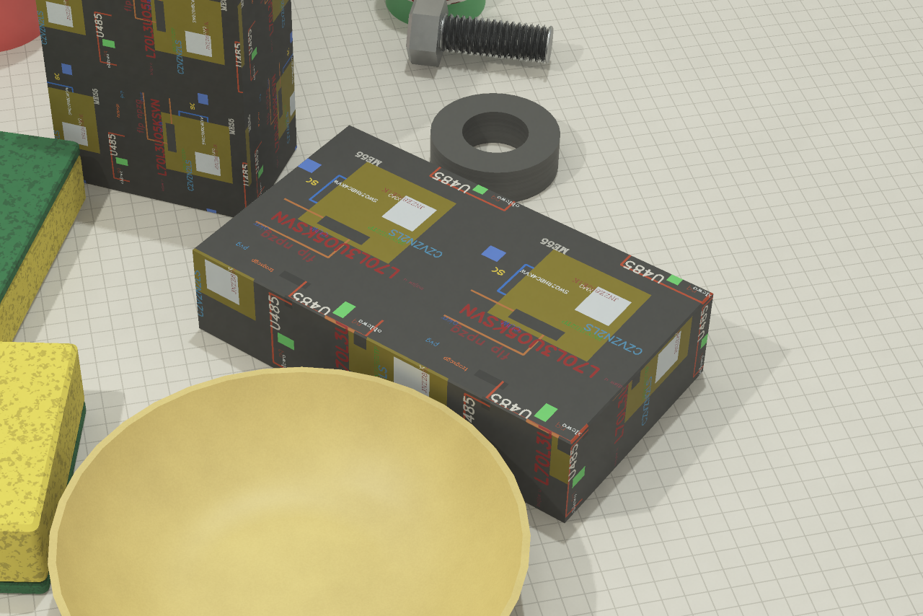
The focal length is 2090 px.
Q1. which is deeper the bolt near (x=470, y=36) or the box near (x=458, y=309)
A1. the bolt

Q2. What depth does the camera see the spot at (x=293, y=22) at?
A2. ~109.9cm

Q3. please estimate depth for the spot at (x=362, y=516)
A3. ~83.8cm

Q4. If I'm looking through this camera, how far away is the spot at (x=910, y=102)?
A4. ~105.8cm

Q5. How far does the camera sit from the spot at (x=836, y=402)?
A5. ~89.7cm

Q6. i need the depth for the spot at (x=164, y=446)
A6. ~83.4cm

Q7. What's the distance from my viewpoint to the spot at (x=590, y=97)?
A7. ~105.5cm

